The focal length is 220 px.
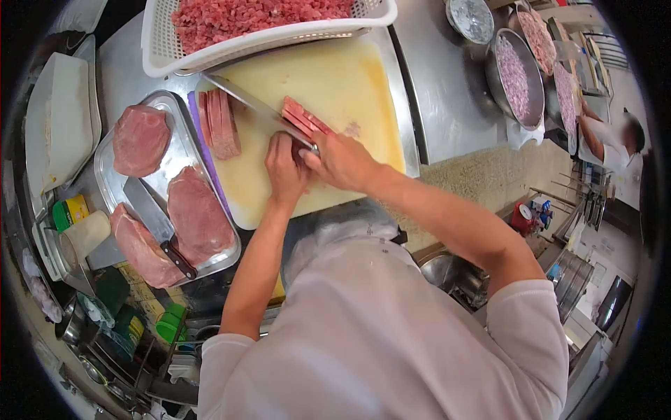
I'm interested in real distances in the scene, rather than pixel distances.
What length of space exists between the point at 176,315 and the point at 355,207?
1.75 meters

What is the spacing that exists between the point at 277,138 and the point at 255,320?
30.5cm

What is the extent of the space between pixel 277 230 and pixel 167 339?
6.306 feet

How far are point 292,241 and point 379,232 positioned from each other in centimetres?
21.9

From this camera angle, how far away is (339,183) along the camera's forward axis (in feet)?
1.03

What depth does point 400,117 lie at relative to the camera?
45.7 centimetres

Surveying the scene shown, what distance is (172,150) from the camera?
1.258 ft

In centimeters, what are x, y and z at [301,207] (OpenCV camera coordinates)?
(-5.6, 0.9, 46.0)

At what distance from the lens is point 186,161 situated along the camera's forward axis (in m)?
0.40

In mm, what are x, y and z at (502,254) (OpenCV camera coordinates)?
(220, 64, 199)

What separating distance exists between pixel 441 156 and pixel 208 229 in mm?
576

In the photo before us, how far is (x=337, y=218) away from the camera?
54.7cm

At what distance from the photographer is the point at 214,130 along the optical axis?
0.33 m

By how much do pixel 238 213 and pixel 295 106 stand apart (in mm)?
244

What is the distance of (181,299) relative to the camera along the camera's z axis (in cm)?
138.3

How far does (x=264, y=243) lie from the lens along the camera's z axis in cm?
35.6

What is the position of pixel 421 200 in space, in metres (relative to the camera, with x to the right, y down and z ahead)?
(0.125, -0.004, 0.270)

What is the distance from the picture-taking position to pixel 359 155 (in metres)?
0.31
